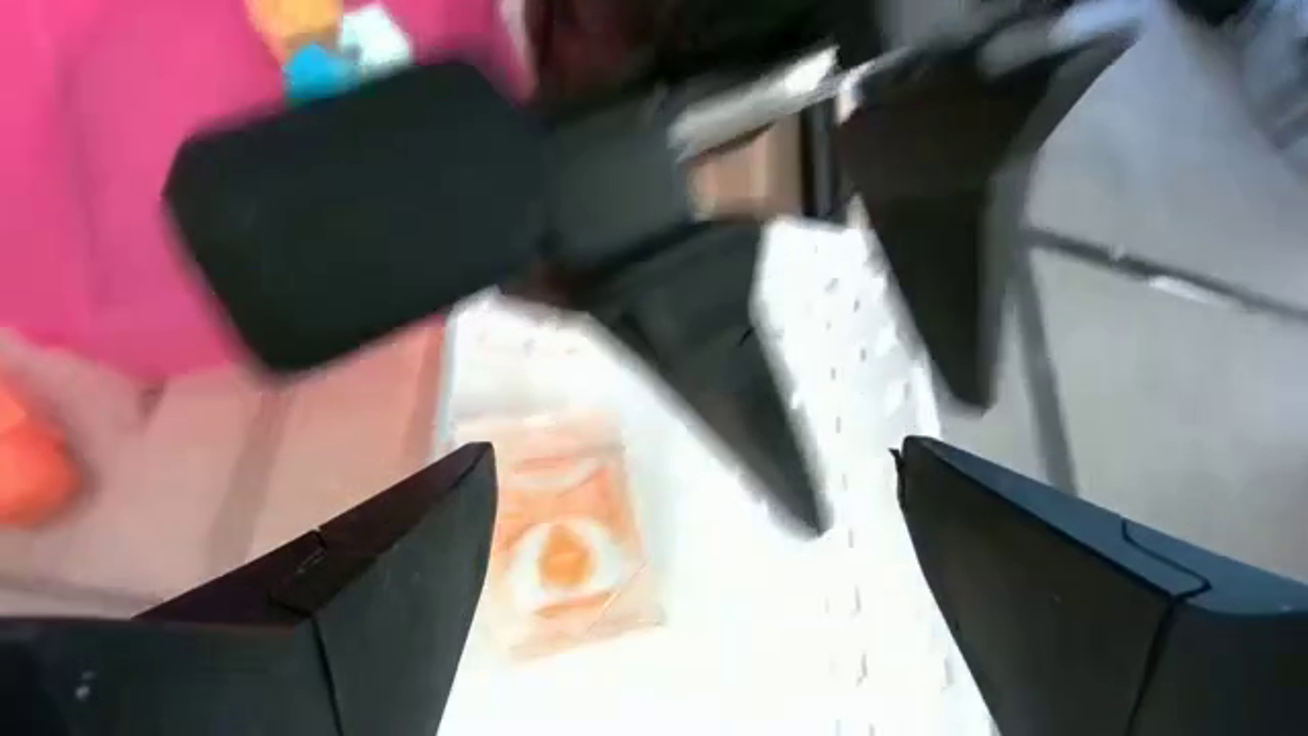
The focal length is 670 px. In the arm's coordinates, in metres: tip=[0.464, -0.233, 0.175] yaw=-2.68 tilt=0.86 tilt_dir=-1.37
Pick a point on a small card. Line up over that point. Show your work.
Small card: at (556, 548)
Spot straight below the gripper: (550, 603)
Gap right in the image ~ 0.001 m
Gap up in the image ~ 0.020 m
Image right, in the arm's axes = (cos(yaw), sin(yaw)) = (cos(-2.68), sin(-2.68)) = (-0.895, -0.445)
Image up, in the arm's axes = (-sin(yaw), cos(yaw)) = (0.445, -0.895)
Move = gap right * image right + gap up * image up = 0.001 * (-0.895, -0.445) + 0.020 * (0.445, -0.895) = (0.008, -0.018) m
Target = tip + move = (0.464, -0.233) + (0.008, -0.018) = (0.472, -0.251) m
Length of the move = sqrt(0.008**2 + (-0.018)**2) = 0.01970 m
Lined up to begin with (within 0.02 m)? 0.01970 < 0.02, so yes
